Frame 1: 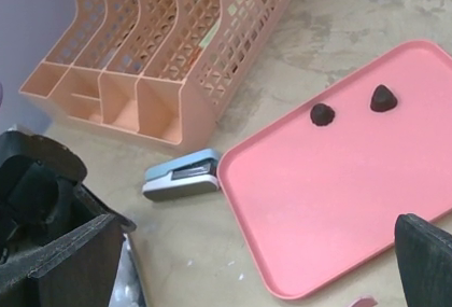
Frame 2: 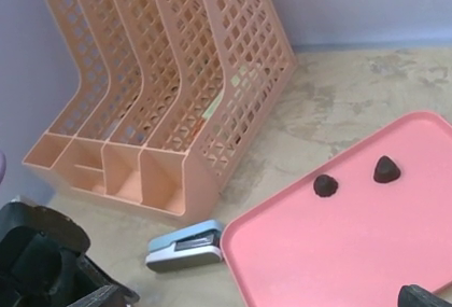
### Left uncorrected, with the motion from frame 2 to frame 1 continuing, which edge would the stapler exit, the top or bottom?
top

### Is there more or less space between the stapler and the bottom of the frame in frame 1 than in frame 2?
more

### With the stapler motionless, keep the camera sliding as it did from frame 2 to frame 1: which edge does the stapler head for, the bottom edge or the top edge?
the top edge

